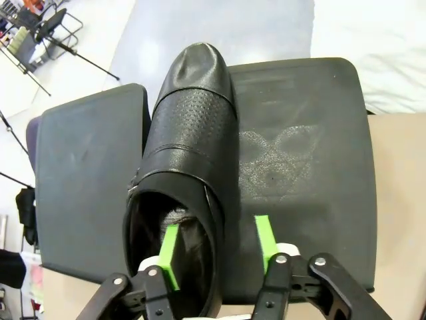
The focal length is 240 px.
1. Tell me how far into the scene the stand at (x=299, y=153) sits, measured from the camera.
22 centimetres from the camera.
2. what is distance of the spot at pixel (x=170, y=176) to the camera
Maybe 14 centimetres.
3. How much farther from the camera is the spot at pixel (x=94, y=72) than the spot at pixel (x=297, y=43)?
Roughly 50 centimetres.
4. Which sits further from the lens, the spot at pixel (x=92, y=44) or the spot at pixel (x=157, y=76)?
That would be the spot at pixel (x=92, y=44).
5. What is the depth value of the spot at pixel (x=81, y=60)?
It's 218 centimetres away.
